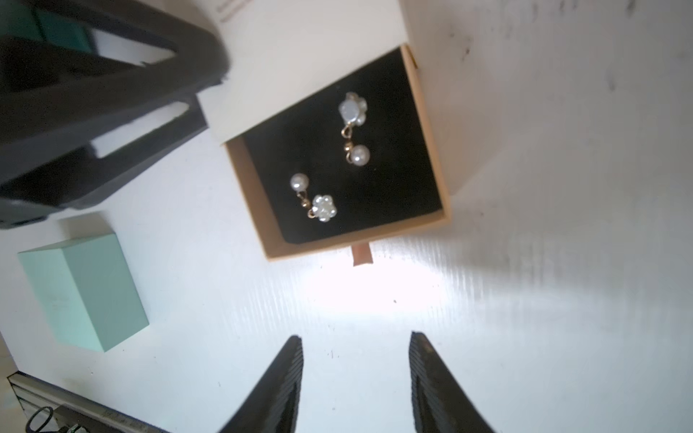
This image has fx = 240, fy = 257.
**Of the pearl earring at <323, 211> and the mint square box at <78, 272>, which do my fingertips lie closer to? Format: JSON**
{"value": "pearl earring"}

